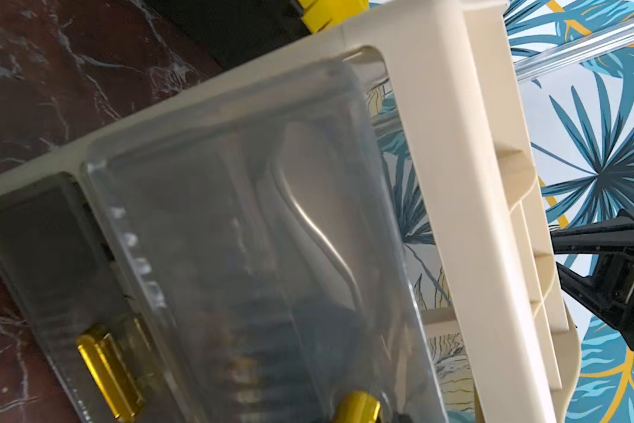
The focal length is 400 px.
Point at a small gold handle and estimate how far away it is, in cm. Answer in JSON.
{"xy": [98, 348], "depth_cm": 20.0}
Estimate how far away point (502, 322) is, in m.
0.166
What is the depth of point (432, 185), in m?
0.158
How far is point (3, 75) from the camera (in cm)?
24.4
